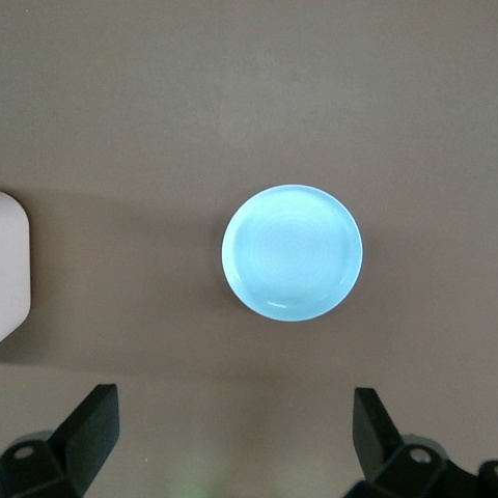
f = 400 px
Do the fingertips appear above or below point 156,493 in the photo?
above
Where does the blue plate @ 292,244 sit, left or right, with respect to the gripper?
right
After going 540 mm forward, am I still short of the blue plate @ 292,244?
no
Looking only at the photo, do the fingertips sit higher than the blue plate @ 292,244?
no
